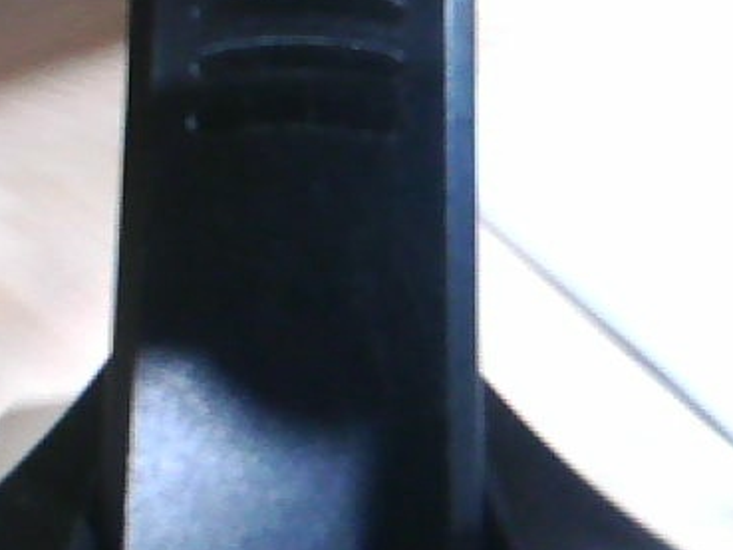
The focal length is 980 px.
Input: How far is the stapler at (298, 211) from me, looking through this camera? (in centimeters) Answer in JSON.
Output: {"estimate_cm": 8.9}
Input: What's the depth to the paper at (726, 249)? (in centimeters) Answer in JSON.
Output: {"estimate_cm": 25.7}
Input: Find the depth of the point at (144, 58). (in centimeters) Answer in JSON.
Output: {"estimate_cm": 9.0}
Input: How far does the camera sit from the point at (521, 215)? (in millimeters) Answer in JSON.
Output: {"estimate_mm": 260}
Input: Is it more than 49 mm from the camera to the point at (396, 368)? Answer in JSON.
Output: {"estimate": true}
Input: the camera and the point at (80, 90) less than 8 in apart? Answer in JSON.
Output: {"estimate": false}
